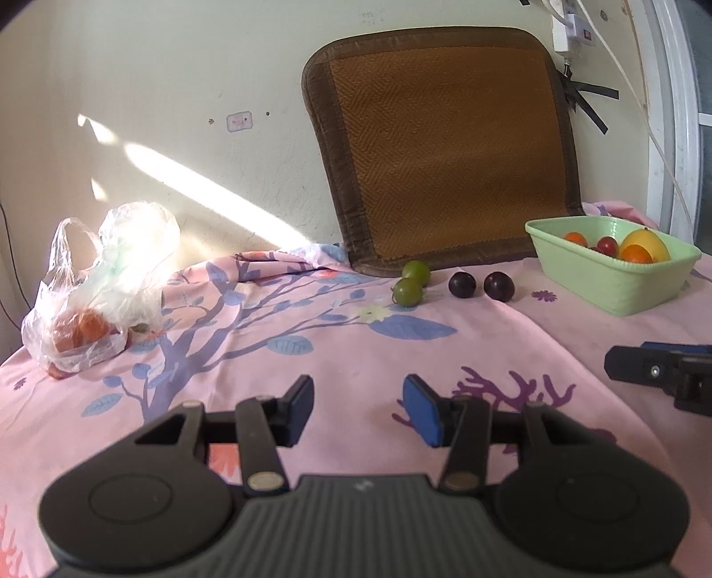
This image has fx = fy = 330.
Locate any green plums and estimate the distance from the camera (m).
(412, 282), 0.30 m

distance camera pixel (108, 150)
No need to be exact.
0.34 m from the camera.

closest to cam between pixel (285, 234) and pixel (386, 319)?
The closer one is pixel (386, 319).

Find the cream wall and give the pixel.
(147, 111)

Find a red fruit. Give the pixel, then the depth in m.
(608, 245), 0.33 m

